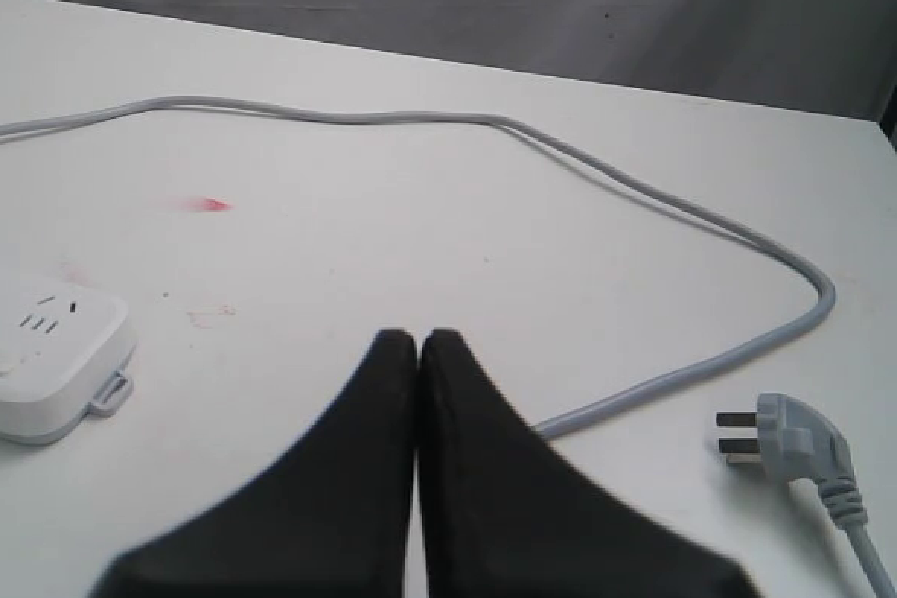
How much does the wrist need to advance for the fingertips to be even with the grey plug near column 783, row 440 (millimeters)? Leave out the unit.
147
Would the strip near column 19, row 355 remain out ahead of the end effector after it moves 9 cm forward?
yes
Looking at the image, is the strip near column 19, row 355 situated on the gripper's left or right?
left
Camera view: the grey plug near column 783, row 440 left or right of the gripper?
right
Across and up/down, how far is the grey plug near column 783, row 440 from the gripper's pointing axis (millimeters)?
right by 149 and down by 114
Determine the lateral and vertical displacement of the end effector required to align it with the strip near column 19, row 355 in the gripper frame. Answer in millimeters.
left by 162 and down by 92
